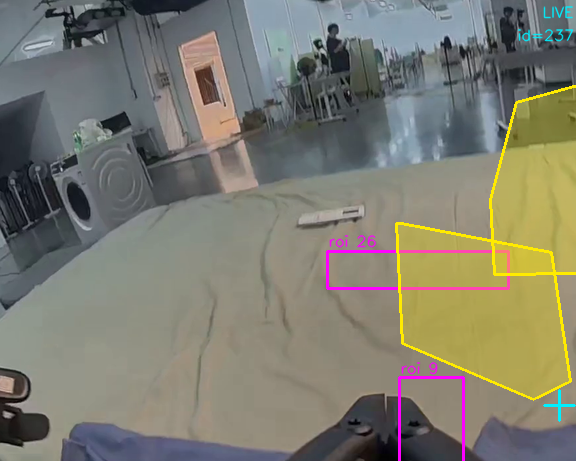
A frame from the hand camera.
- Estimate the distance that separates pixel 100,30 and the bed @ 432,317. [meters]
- 8.84 meters.
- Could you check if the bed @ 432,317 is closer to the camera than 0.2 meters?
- No.
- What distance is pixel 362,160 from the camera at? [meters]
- 3.33 meters.
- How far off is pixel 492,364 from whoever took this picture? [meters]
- 0.36 meters.
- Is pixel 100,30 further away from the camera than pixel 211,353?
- Yes.
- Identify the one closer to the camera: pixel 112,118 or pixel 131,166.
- Pixel 131,166.
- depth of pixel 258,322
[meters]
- 0.59 meters.
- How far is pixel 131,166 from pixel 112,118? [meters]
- 5.15 meters.
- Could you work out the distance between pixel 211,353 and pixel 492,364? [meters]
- 0.39 meters.
